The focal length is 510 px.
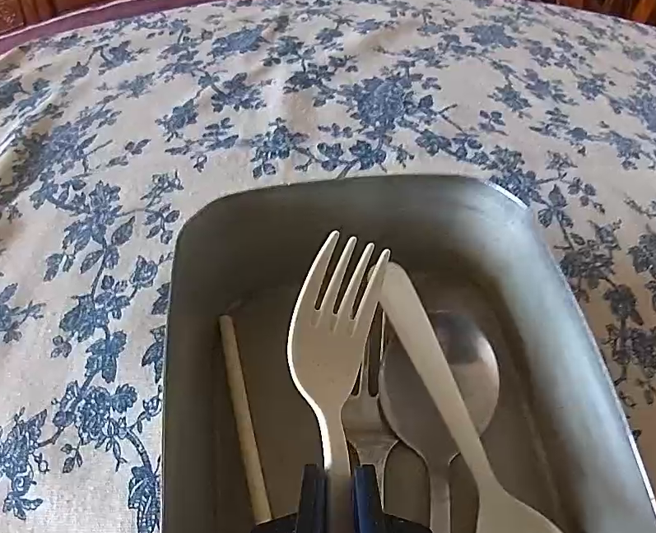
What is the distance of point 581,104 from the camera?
34.4 centimetres

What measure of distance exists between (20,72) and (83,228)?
1.070ft

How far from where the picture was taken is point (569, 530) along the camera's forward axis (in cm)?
14.0

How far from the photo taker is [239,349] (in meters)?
0.194

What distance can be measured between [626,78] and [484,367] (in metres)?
0.386

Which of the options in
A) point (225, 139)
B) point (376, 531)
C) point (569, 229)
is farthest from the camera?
point (225, 139)

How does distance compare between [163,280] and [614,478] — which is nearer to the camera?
[614,478]

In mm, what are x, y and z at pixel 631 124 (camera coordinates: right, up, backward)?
(230, 120, -331)

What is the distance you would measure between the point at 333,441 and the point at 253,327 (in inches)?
3.36

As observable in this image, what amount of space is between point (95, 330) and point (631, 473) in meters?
0.210

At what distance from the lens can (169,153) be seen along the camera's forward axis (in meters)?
0.295

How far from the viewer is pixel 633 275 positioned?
22.3cm

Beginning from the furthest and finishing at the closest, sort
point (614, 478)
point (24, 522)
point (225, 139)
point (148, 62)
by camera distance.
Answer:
point (148, 62) > point (225, 139) > point (24, 522) > point (614, 478)

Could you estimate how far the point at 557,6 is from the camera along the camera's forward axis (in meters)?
0.536

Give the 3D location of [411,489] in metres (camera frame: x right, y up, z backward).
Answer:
(0.028, -0.073, -0.153)

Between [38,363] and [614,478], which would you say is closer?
[614,478]

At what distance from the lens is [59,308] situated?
217mm

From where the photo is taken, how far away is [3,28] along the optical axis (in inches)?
39.74

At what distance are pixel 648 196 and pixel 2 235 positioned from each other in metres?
0.391

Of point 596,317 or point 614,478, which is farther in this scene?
point 596,317

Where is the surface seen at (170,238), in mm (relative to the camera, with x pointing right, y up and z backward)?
(-78, 16, -244)

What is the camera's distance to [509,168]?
0.279m

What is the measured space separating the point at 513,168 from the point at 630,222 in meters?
0.075
